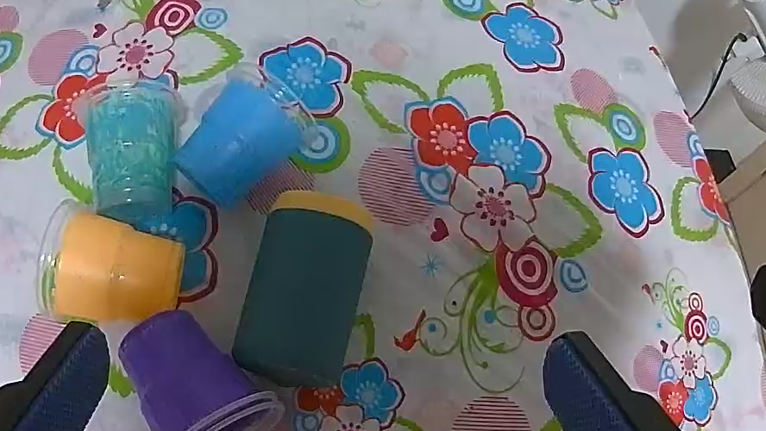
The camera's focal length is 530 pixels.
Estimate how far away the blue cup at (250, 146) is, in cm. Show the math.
Physical size ~ 5.9 cm
Edges: (210, 106), (274, 170)
Size in the image = sqrt((274 - 210)**2 + (170 - 106)**2) = 91 px
Depth = focal length * physical size / size in the image = 530 * 5.9 / 91 = 34.4 cm
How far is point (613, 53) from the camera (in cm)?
47.9
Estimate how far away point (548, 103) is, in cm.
43.7
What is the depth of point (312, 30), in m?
0.46
